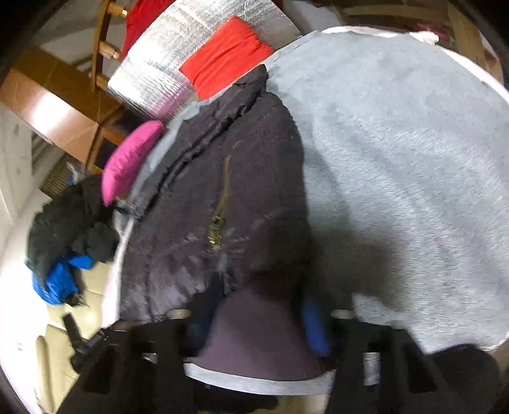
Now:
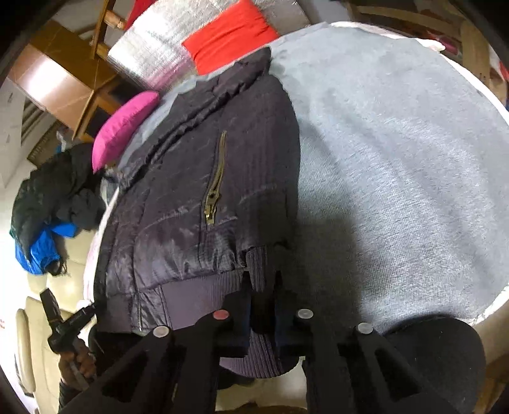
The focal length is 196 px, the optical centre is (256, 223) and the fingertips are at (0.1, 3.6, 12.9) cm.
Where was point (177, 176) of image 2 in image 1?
[186, 203]
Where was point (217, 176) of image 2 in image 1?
[221, 201]
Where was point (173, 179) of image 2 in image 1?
[182, 207]
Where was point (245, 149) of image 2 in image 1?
[251, 173]
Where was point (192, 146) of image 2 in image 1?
[199, 173]
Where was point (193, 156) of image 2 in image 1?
[200, 182]
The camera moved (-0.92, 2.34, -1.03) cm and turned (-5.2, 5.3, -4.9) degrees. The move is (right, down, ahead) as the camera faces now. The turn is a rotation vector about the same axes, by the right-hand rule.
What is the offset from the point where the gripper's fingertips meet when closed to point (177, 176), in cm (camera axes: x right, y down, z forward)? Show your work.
Match in image 1: (186, 203)
Lens distortion: too large to triangulate
Depth ≈ 24.6 cm
Right of the camera ≈ -10.8 cm
Down from the camera ≈ -6.4 cm
Offset = (right, down, depth) − fingertips = (-10.8, -6.4, 24.6) − (0.1, 3.6, 12.9) = (-10.9, -10.0, 11.7) cm
Between the fingers? no
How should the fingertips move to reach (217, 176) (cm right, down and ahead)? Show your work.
Match in image 1: (221, 201)
Lens distortion: too large to triangulate
Depth ≈ 18.9 cm
Right of the camera ≈ -4.0 cm
Down from the camera ≈ -4.7 cm
Offset = (right, down, depth) − fingertips = (-4.0, -4.7, 18.9) − (0.1, 3.6, 12.9) = (-4.1, -8.3, 6.0) cm
Between the fingers? no
